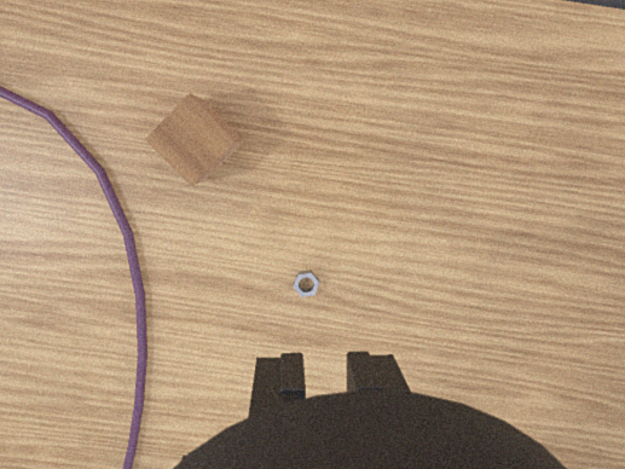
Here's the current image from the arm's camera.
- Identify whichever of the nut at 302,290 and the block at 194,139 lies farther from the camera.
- the nut
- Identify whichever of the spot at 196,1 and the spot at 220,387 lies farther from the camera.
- the spot at 220,387
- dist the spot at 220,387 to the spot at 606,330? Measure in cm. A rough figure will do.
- 22 cm
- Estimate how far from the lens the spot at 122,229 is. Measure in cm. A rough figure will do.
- 25 cm
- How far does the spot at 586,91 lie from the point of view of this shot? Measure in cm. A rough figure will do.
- 24 cm
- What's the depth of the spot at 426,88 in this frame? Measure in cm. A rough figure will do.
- 24 cm
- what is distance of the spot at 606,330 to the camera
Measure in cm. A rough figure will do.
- 27 cm
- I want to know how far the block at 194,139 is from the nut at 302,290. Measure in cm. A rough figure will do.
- 10 cm
